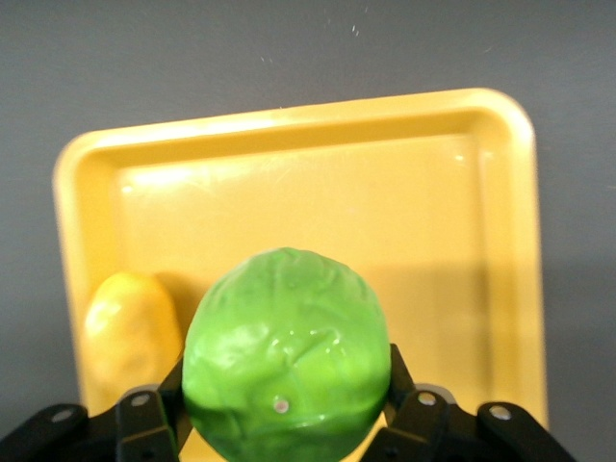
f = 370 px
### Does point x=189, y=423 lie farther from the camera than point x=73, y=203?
No.

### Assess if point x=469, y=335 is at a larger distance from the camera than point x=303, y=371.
Yes.

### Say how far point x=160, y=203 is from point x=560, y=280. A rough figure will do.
Roughly 30 cm.

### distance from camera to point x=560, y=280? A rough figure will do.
Roughly 27 cm.

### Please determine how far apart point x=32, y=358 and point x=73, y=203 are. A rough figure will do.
Roughly 15 cm.

